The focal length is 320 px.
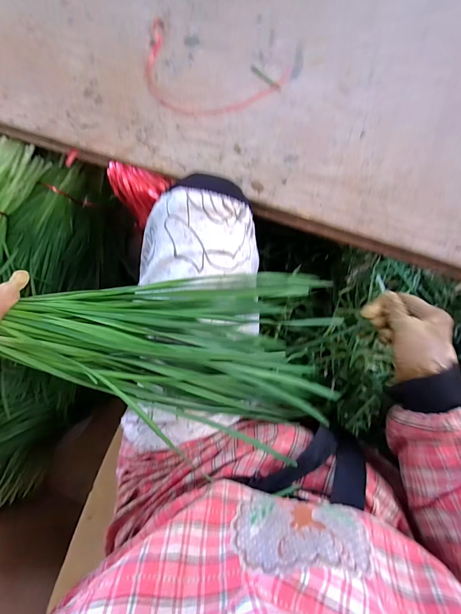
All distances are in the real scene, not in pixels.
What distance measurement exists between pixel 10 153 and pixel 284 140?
42.3 centimetres

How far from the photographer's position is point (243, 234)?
35.3cm

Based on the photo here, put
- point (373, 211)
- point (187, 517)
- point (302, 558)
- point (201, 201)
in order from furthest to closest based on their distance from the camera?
point (373, 211) > point (201, 201) > point (187, 517) > point (302, 558)

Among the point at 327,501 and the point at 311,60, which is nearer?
the point at 327,501

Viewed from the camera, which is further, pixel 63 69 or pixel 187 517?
pixel 63 69

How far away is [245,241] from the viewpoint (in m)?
0.359

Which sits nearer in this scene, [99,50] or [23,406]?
[99,50]

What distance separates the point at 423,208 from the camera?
1.267 feet

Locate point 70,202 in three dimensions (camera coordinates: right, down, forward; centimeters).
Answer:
(-29.3, -19.2, 58.6)

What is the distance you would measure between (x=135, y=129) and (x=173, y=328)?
0.978 ft

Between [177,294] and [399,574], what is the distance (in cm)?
29.5

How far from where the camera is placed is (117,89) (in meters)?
0.456

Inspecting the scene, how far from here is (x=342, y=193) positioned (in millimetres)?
398

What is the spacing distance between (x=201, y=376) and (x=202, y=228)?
0.153 meters

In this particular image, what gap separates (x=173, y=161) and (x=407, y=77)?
32.1cm

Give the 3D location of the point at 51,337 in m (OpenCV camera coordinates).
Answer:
(-0.156, 0.026, 0.278)

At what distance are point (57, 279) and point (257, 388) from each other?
0.450 metres

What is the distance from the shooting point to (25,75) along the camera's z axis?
1.560ft

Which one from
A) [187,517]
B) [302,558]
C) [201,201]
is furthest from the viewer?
[201,201]

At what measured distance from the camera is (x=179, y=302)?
13.21 inches

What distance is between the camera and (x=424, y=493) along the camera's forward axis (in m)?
0.308

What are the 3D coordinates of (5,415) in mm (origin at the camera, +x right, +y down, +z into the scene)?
(-355, 171, 506)

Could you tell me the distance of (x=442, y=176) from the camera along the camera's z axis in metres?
0.389
